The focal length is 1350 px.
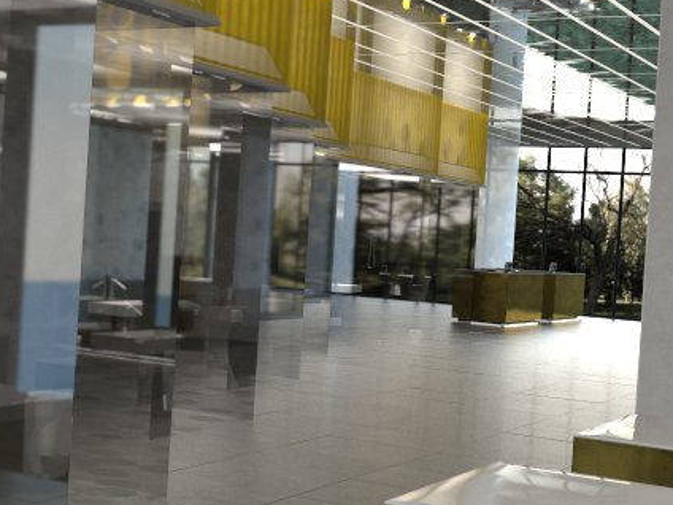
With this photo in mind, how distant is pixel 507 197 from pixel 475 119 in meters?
11.8

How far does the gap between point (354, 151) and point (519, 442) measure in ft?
49.6

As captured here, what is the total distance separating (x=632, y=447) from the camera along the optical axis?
836 centimetres

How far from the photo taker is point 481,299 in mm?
41328

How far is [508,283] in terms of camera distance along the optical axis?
1620 inches

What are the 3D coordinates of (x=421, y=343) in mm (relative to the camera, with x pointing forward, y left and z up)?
(31235, -1696, -1986)

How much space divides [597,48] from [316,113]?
752 cm

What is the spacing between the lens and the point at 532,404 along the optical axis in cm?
2085

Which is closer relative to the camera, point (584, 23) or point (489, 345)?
point (584, 23)

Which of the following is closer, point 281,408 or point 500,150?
point 281,408

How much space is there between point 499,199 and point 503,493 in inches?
1747

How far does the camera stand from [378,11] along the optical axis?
23.0 meters

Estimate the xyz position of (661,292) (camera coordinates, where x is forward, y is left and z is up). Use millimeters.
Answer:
(11373, -2348, -302)

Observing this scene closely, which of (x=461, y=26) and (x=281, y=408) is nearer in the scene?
(x=281, y=408)

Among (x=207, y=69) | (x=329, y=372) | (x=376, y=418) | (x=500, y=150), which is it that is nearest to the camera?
(x=207, y=69)

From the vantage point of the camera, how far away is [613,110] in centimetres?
3795

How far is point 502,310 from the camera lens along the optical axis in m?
41.1

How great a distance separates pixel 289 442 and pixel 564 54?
580 inches

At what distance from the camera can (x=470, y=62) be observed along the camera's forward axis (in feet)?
95.6

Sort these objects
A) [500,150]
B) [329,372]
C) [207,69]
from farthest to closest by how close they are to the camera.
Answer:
[500,150], [329,372], [207,69]

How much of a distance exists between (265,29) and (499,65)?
47.5 ft

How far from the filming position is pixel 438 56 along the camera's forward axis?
1123 inches

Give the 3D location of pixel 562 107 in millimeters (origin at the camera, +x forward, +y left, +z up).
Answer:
(37602, -5516, 3739)
